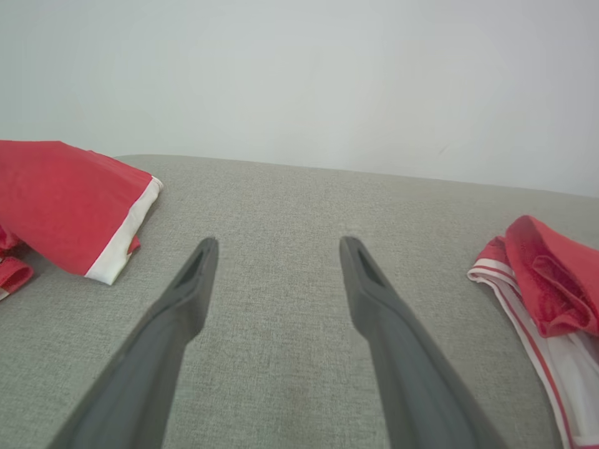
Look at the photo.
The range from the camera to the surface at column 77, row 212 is 21.4 centimetres.
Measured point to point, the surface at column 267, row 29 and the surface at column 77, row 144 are 46.1 centimetres apart.
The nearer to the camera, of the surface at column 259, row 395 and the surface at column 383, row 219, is the surface at column 259, row 395.
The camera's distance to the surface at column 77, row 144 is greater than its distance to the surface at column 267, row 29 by 9.3 centimetres.
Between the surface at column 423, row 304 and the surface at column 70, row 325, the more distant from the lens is the surface at column 423, row 304.
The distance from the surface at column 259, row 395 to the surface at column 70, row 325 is 13.9 centimetres.
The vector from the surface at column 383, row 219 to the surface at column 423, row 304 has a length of 11.7 centimetres.
